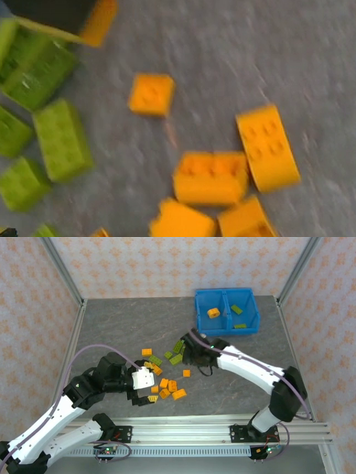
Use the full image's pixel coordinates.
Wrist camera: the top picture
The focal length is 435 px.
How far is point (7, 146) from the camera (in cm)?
37.2
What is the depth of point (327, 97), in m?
0.341
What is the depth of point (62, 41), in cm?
41.6
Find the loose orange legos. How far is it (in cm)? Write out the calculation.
Position in the image: (209, 179)
Endpoints: (173, 179), (248, 179)
Span in pixels = 248 - 173 = 75 px
True span ≈ 5.3 cm
Depth = focal length * true span / span in pixels = 435 * 5.3 / 75 = 30.7 cm
